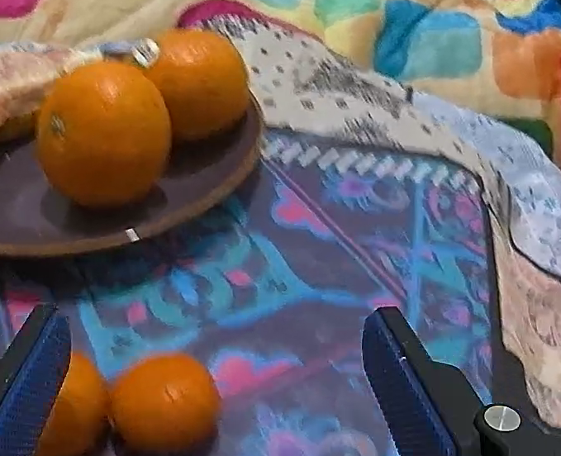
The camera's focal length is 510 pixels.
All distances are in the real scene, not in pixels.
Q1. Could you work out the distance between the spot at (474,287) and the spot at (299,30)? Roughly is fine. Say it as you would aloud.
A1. Three hundred forty millimetres

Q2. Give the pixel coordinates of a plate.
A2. (30,220)

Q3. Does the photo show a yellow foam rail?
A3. No

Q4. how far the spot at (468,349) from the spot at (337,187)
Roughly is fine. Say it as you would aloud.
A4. One hundred four millimetres

